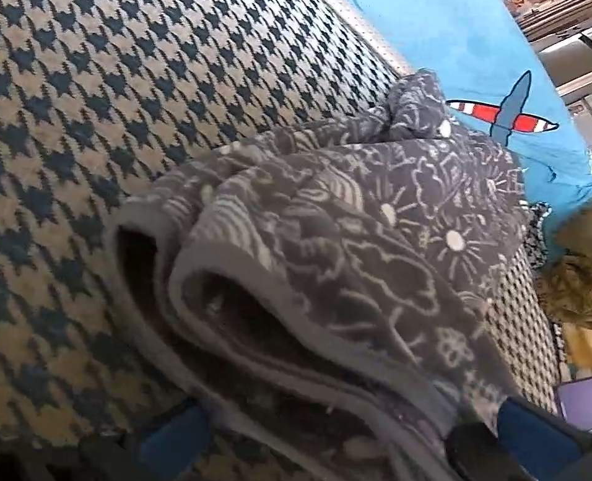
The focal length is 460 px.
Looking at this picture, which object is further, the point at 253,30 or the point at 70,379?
the point at 253,30

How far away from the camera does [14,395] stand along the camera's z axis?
4.96 inches

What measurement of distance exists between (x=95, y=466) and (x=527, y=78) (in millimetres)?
682

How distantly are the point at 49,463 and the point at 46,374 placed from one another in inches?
2.86

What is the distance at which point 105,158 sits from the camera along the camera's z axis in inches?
7.60

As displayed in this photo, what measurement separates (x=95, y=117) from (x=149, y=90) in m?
0.04

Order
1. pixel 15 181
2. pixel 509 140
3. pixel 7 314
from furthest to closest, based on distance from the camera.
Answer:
1. pixel 509 140
2. pixel 15 181
3. pixel 7 314

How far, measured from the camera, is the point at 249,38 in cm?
31.9

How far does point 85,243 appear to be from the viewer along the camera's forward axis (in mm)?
169

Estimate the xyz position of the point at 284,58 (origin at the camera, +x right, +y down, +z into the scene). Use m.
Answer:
(-0.012, -0.143, 0.343)

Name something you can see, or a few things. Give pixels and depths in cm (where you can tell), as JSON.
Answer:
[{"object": "houndstooth cover", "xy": [9, 116], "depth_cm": 16.2}, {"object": "grey garment", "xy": [325, 252]}]

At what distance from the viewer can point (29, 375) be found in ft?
0.43

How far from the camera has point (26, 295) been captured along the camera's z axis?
0.14 m

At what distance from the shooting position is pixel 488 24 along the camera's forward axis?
0.52m

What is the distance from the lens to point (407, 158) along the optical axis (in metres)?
0.29

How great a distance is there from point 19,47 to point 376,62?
398mm

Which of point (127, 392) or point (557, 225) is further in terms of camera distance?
point (557, 225)

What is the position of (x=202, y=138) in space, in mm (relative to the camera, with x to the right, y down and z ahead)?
(-52, -56, 248)
